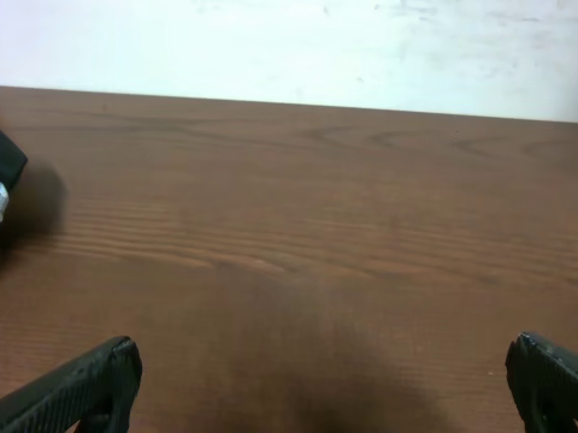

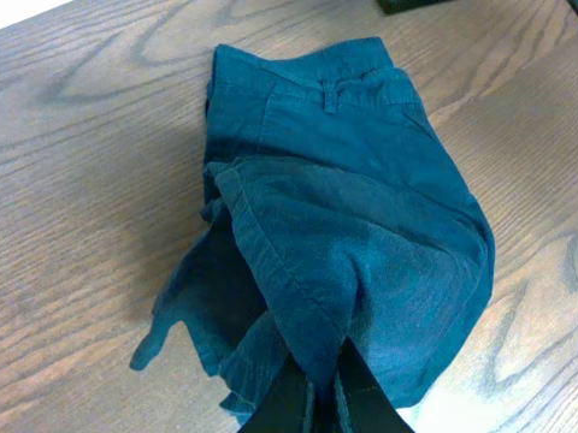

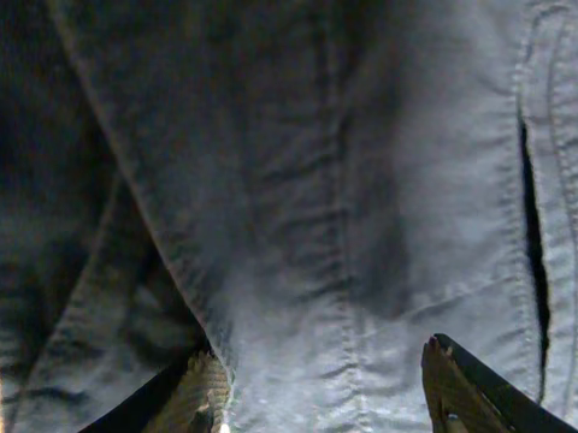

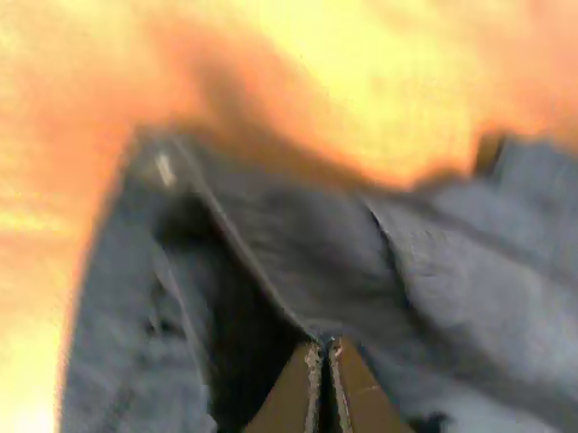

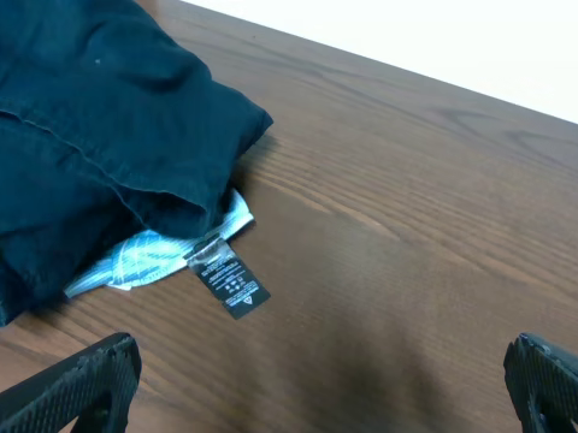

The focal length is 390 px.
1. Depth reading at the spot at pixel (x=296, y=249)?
Somewhere near 11.8 inches.
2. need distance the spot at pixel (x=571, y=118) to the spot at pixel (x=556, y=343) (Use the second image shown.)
Estimated: 10.3 inches.
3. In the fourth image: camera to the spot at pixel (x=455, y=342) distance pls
11.2 inches.
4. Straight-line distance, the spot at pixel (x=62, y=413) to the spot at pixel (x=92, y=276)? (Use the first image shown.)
My estimate is 11.3 inches.
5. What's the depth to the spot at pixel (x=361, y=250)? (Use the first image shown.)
It's about 13.7 inches away.
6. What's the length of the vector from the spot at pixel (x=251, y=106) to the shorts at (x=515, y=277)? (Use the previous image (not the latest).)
Straight line: 10.0 inches.
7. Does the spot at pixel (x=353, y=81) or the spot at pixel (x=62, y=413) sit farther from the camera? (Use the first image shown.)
That would be the spot at pixel (x=353, y=81).
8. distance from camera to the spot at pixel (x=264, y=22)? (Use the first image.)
The depth is 21.1 inches.
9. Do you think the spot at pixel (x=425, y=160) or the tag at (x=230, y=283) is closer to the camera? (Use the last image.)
That would be the tag at (x=230, y=283).
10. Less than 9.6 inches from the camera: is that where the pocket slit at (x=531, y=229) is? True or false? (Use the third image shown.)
True.
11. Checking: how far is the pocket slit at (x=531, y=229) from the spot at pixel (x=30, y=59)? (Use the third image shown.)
5.3 inches or so.
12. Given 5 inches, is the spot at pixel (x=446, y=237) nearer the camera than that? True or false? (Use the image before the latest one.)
False.
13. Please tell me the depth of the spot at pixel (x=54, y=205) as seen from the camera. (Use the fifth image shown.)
That's 8.6 inches.
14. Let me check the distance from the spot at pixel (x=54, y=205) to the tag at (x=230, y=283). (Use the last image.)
Around 4.4 inches.
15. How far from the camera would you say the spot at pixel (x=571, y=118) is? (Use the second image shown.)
I'd estimate 16.8 inches.
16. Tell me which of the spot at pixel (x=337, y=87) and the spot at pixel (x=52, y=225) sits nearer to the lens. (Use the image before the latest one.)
The spot at pixel (x=52, y=225) is in front.
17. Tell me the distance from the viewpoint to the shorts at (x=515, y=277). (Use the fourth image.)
The depth is 12.1 inches.
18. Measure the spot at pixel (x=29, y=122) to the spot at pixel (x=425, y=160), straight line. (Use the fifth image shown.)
Best guess: 13.2 inches.
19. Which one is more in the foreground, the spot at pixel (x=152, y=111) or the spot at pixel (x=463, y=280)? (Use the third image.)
The spot at pixel (x=152, y=111) is in front.
